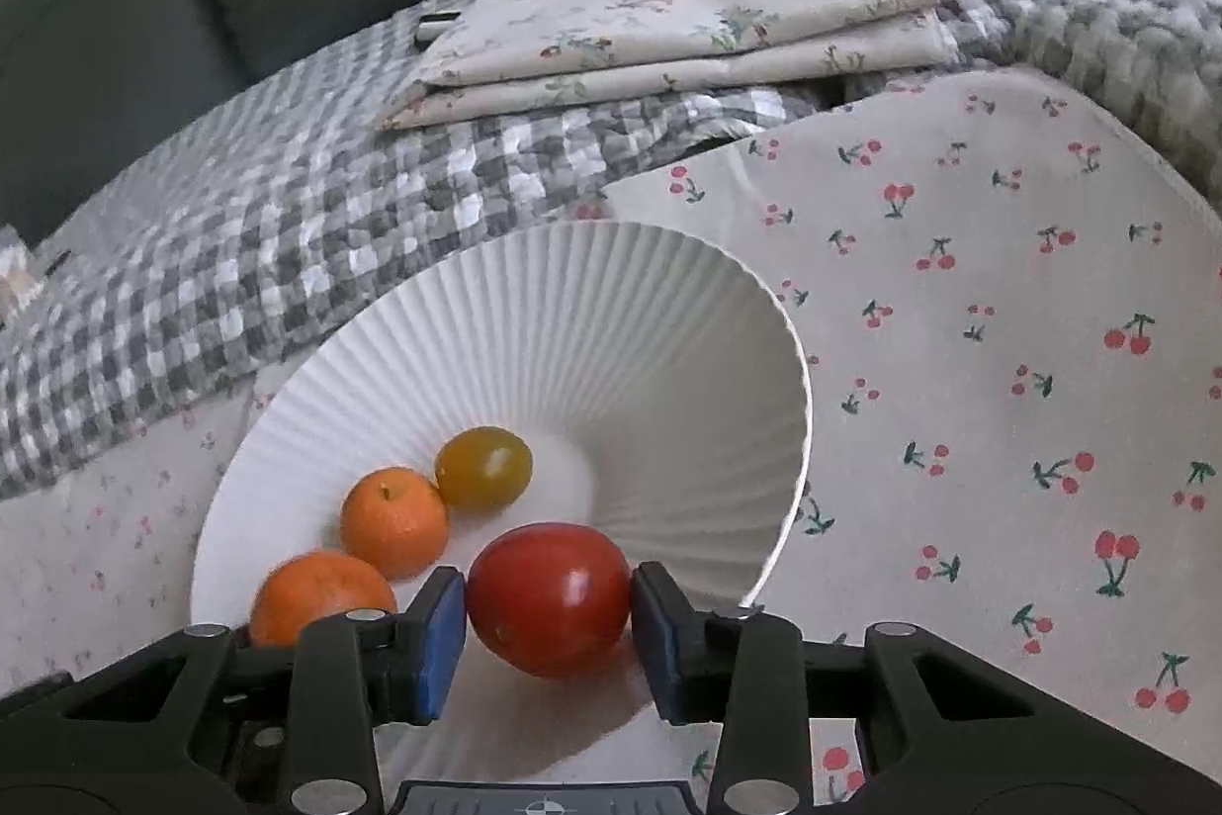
Query: width of the yellow-green tomato near (483, 464)?
A: 12.2 cm
B: 6.3 cm
C: 3.2 cm
Result: C
Query: Can you see whether the red tomato near (551, 595) or the white ribbed plate is farther from the camera?
A: the red tomato
B: the white ribbed plate
Result: B
Query: In terms of distance to the camera, which is greater: the cherry-print cloth or the yellow-green tomato near (483, 464)?
A: the cherry-print cloth
B: the yellow-green tomato
Result: B
